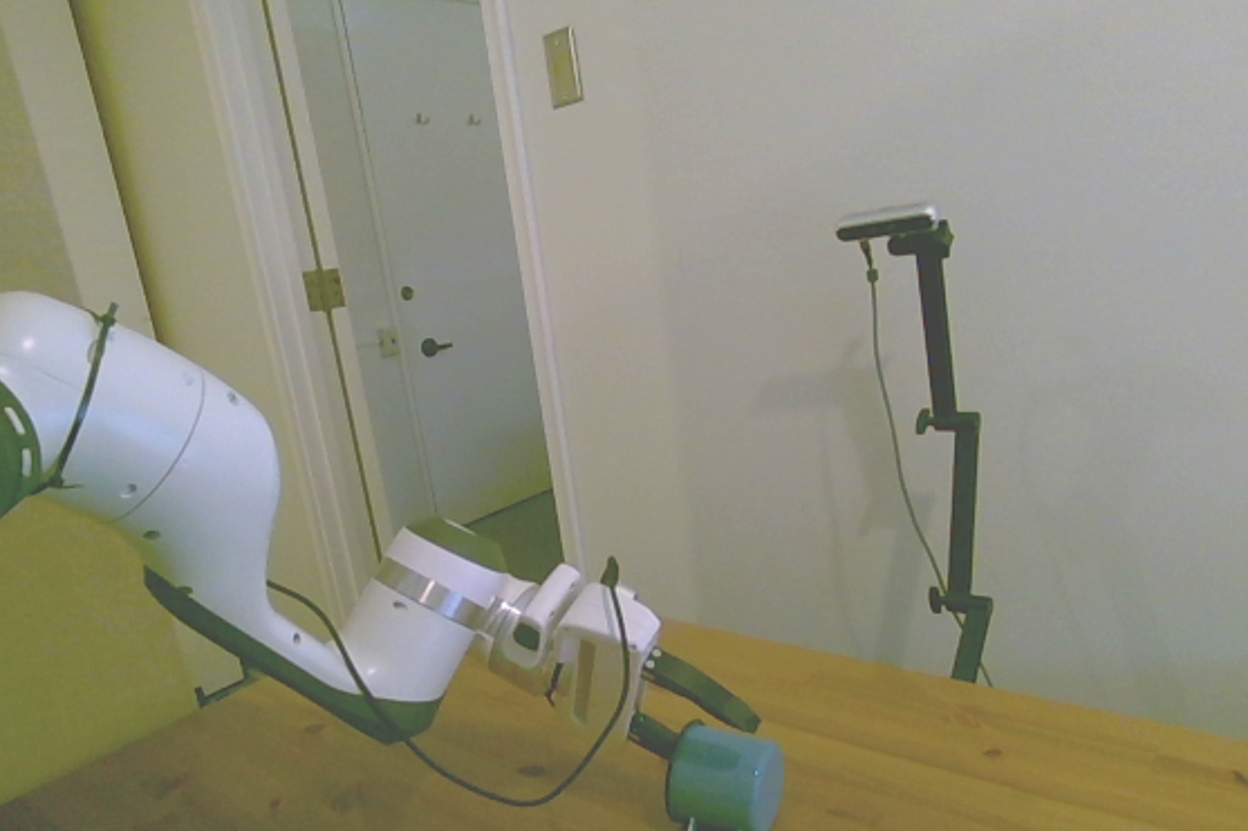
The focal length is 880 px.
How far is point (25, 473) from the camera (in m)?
0.428
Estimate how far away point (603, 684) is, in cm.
73.7
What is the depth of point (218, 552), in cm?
54.0
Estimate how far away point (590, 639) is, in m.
0.706
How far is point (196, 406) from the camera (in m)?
0.512
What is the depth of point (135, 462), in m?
0.487
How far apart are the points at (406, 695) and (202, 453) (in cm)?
24.9
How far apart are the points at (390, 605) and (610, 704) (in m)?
0.210
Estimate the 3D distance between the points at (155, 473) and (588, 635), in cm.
33.7
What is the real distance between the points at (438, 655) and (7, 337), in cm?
35.3
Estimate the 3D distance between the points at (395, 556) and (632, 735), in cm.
27.0
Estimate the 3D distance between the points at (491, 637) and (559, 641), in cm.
7.0
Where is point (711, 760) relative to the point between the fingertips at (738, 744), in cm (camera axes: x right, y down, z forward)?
-1.8, 2.3, 3.2
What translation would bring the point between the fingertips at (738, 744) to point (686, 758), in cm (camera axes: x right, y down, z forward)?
-3.9, 2.2, 3.5
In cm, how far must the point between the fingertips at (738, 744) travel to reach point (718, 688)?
6.2
